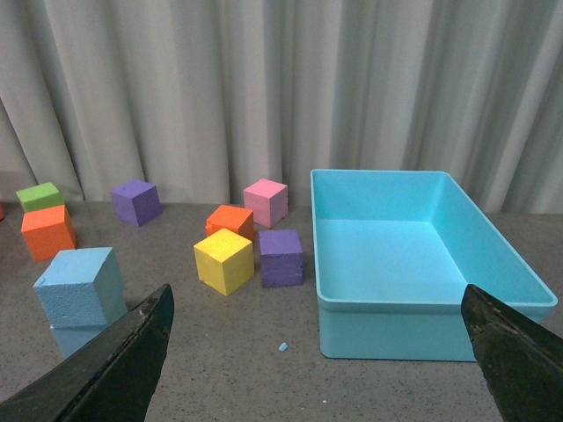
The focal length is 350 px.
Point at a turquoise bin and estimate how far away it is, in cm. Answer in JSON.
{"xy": [422, 338], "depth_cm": 37.0}
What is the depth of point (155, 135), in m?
0.675
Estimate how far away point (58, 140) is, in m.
0.661
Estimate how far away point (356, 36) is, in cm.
60.3
